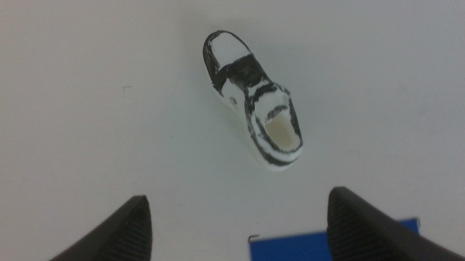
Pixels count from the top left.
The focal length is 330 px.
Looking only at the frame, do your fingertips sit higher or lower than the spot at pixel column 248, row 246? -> higher
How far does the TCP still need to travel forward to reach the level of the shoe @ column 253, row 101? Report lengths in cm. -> 19.7 centimetres
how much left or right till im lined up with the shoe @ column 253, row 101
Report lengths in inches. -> right by 0.6 inches
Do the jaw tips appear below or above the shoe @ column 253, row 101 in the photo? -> below
